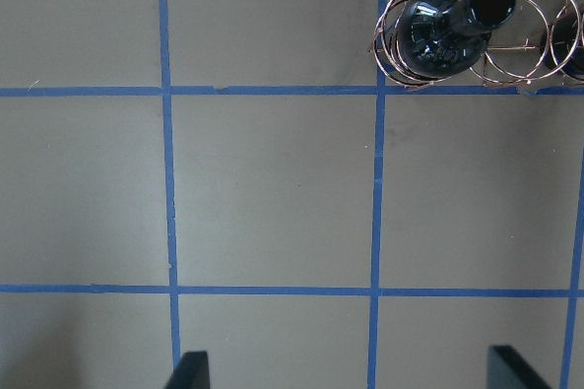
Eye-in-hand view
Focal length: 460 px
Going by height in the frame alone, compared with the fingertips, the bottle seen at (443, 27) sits higher.
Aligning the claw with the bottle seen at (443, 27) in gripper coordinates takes 7.9 centimetres to the right and 15.7 centimetres up.
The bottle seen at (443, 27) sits 24.5 centimetres from the gripper's fingertips.
